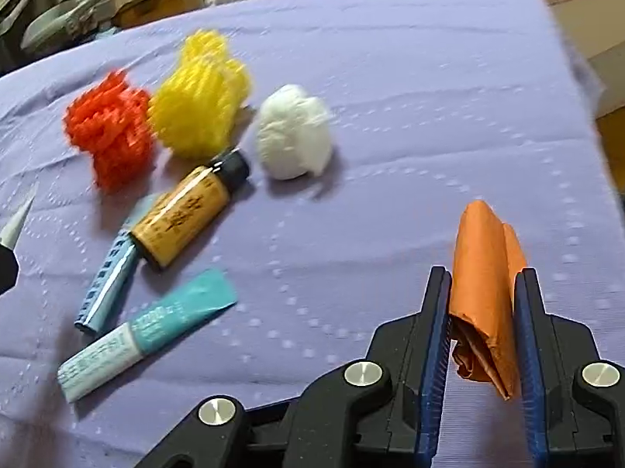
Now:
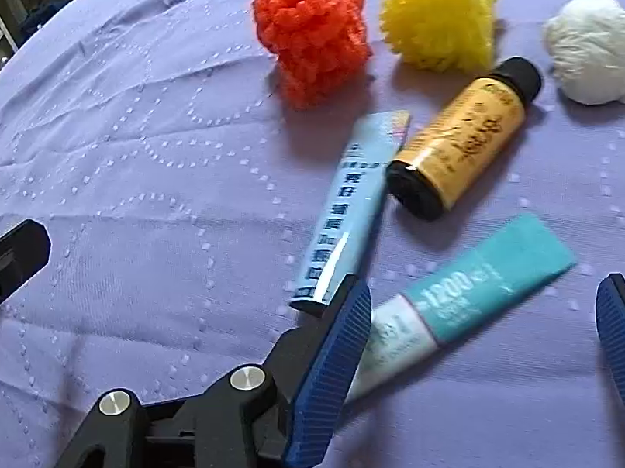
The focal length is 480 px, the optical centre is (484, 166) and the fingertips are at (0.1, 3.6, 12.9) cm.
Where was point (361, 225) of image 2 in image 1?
[117, 276]
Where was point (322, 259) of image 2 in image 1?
[91, 298]
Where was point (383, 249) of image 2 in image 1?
[133, 292]
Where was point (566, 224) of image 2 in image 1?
[239, 275]
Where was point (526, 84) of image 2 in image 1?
[231, 168]
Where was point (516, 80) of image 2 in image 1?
[223, 166]
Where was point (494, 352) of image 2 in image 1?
[174, 362]
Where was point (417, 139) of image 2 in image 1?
[147, 216]
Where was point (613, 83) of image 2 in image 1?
[292, 161]
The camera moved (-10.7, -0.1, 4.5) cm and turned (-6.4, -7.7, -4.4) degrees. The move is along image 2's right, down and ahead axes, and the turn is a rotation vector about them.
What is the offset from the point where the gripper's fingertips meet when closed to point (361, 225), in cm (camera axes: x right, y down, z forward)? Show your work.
Same point in image 1: (117, 276)
Lens distortion: too large to triangulate
Depth ≈ 14.6 cm
Right of the camera ≈ -3.9 cm
Down from the camera ≈ 1.9 cm
From the fingertips = (right, down, depth) − fingertips = (-3.9, 1.9, 14.6) − (0.1, 3.6, 12.9) = (-4.0, -1.7, 1.7) cm
If I closed now, would that point be between the fingertips? no
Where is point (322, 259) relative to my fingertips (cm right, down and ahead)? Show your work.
Same point in image 1: (91, 298)
Lens distortion: too large to triangulate
Depth ≈ 13.5 cm
Right of the camera ≈ -4.8 cm
Down from the camera ≈ 2.8 cm
From the fingertips = (right, down, depth) − fingertips = (-4.8, 2.8, 13.5) − (0.1, 3.6, 12.9) = (-4.9, -0.8, 0.6) cm
If I closed now, would that point be between the fingertips? maybe
